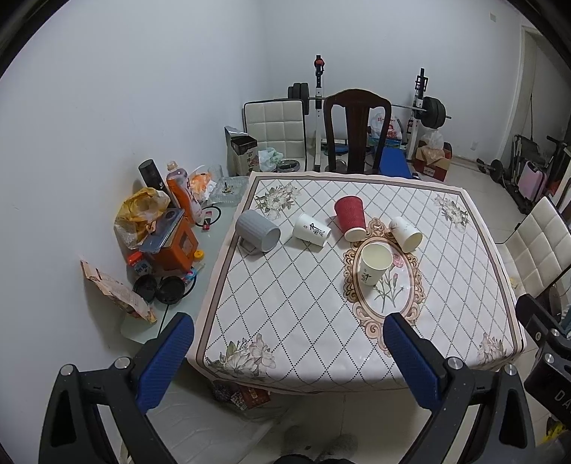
[INFO] the table near (322, 370) depth value: 402mm
[INFO] viewer distance to the spot at pixel (408, 93): 1832mm
[INFO] 3D distance between the spot at pixel (432, 300) and the spot at pixel (348, 352): 259mm
[INFO] camera-to-spot at pixel (348, 352) distance: 423mm
[INFO] the spot at pixel (382, 129) observed depth: 1257mm
